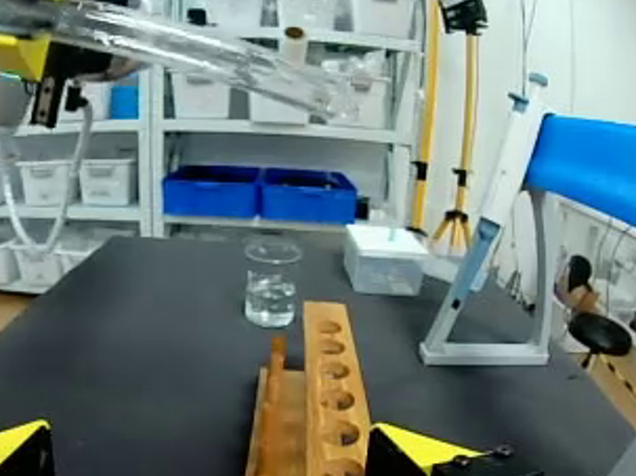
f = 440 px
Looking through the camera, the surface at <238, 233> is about 2.220 metres away.
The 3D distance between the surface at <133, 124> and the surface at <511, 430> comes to 1.871 metres.
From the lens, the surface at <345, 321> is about 0.338 metres away.
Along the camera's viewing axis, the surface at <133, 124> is 1.791 metres out.
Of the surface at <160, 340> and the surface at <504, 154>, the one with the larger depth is the surface at <160, 340>.
